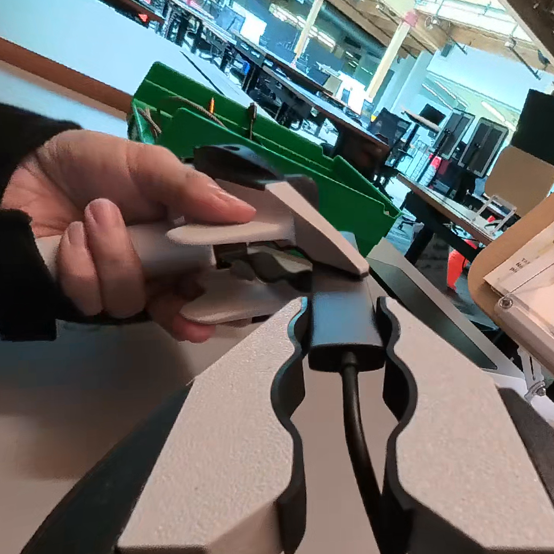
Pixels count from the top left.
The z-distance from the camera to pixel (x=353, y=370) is 11 centimeters.
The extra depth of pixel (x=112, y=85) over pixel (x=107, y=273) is 52 centimeters.
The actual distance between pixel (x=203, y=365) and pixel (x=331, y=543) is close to 14 centimeters.
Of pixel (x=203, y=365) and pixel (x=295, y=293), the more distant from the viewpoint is pixel (x=203, y=365).
